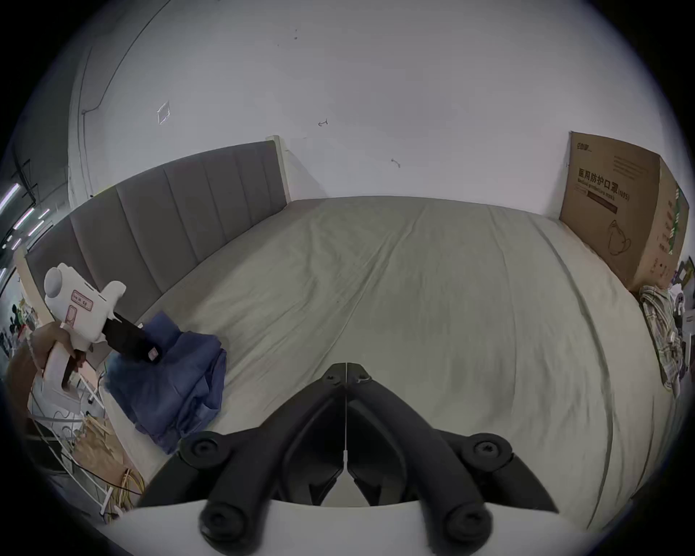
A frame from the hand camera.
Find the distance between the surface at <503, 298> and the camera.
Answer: 31.0 centimetres
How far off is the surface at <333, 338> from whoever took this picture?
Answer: 28.9 centimetres
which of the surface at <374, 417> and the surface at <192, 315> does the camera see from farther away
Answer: The surface at <192, 315>
